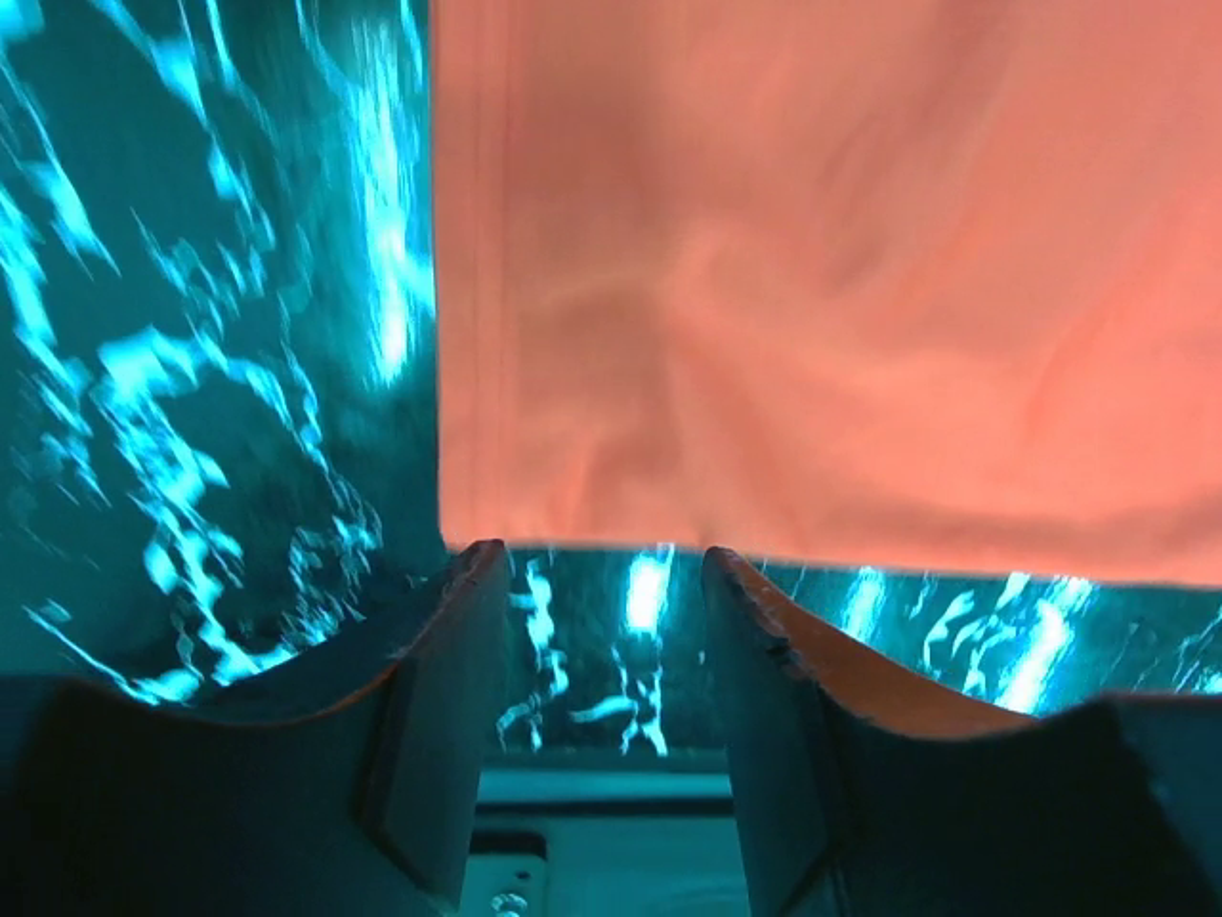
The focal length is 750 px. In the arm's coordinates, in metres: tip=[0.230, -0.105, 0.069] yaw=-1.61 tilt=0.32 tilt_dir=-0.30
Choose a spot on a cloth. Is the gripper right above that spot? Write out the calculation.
Cloth: pixel (816, 281)
Where the gripper would land: (588, 418)
Offset right in the image ≈ 0.056 m
Offset up in the image ≈ 0.038 m
Image right, in the arm's axes = (cos(yaw), sin(yaw)) = (cos(-1.61), sin(-1.61)) = (-0.039, -0.999)
Image up, in the arm's axes = (-sin(yaw), cos(yaw)) = (0.999, -0.039)
Move = offset right × image right + offset up × image up = 0.056 × (-0.039, -0.999) + 0.038 × (0.999, -0.039) = (0.036, -0.057) m
Goal = tip + move = (0.230, -0.105) + (0.036, -0.057) = (0.266, -0.162) m
Length of the move = √(0.036² + (-0.057)²) = 0.067 m
Lined up (within 0.02 m)? 0.067 ≥ 0.02, so no
